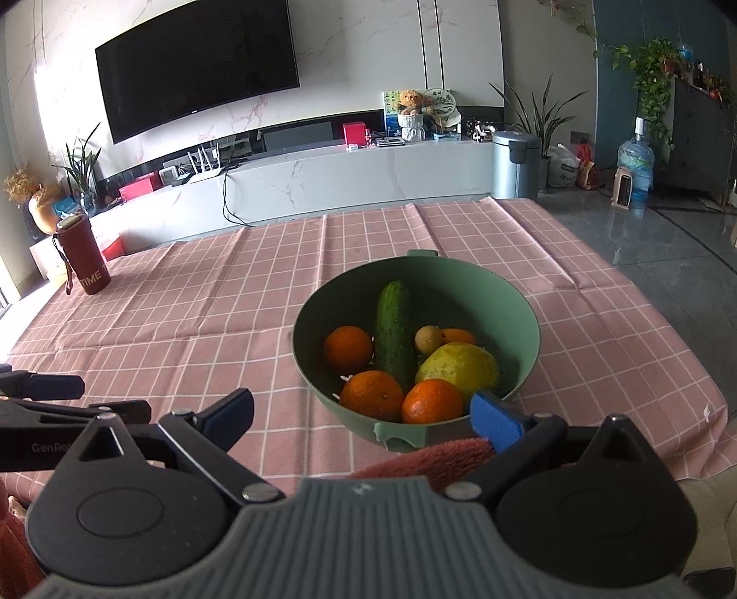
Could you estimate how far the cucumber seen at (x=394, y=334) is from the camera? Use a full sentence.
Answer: The cucumber seen at (x=394, y=334) appears at a camera distance of 29.5 cm.
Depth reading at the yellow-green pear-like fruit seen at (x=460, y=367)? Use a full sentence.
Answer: Looking through the camera, the yellow-green pear-like fruit seen at (x=460, y=367) is about 24.6 cm away.
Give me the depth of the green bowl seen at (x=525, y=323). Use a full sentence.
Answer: From the look of it, the green bowl seen at (x=525, y=323) is 26.2 cm from the camera.
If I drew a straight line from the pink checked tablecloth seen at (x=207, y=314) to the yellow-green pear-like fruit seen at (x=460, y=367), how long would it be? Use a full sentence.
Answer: The Euclidean distance from the pink checked tablecloth seen at (x=207, y=314) to the yellow-green pear-like fruit seen at (x=460, y=367) measures 35.0 cm.
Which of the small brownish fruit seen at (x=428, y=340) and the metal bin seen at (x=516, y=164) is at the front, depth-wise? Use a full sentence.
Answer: In this photo, of the small brownish fruit seen at (x=428, y=340) and the metal bin seen at (x=516, y=164), the one closer to the camera is the small brownish fruit.
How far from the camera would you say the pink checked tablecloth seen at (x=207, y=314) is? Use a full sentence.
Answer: Along the camera's viewing axis, the pink checked tablecloth seen at (x=207, y=314) is 44.3 cm out.
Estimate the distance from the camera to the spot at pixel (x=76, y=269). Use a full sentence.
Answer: In this image, the depth of the spot at pixel (x=76, y=269) is roughly 51.8 cm.
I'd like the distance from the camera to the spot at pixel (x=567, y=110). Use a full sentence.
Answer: Relative to the camera, the spot at pixel (x=567, y=110) sits at a depth of 170.3 cm.
